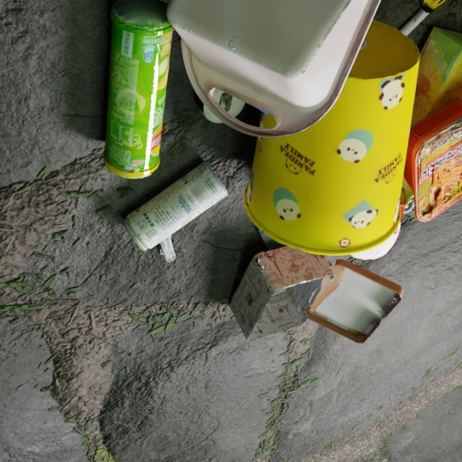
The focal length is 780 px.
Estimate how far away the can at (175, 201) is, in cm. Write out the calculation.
Edges: (132, 240), (219, 179)
Physical size ≈ 15.1 cm
Apparent size = √((219 − 132)² + (240 − 179)²) = 106 px
Distance from the camera = focal length × physical size ÷ apparent size = 780 × 15.1 ÷ 106 = 111.1 cm
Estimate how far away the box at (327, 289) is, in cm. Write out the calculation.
Edges: (235, 291), (401, 298)
Physical size ≈ 29.0 cm
Apparent size = √((401 − 235)² + (298 − 291)²) = 166 px
Distance from the camera = focal length × physical size ÷ apparent size = 780 × 29.0 ÷ 166 = 136.3 cm
